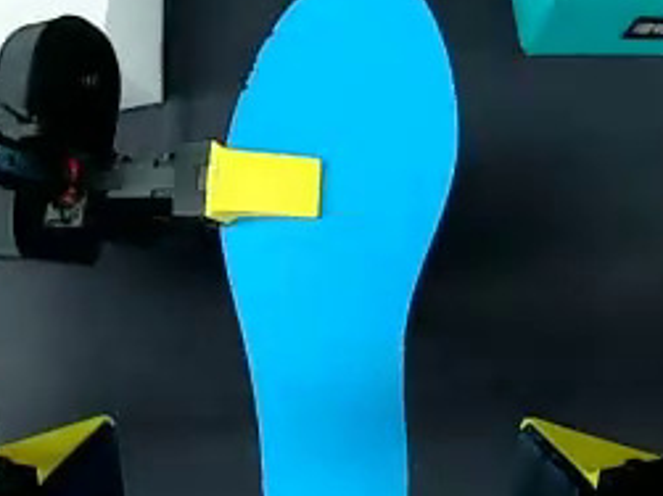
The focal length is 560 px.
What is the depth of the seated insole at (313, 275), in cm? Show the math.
Physical size ≈ 7.0 cm
Opposite edges: (228, 271), (416, 282)
Apparent size = √((416 - 228)² + (282 - 271)²) = 188 px
Depth = focal length · physical size / apparent size = 560 · 7.0 / 188 = 20.9 cm
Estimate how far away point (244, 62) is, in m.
0.58
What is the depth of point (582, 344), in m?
0.51
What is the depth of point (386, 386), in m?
0.20
